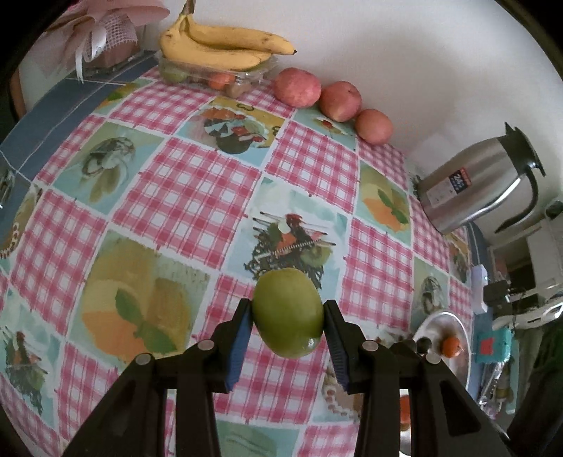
### Estimate the green fruit's real width, not how big it looks in the image.
~35 millimeters.

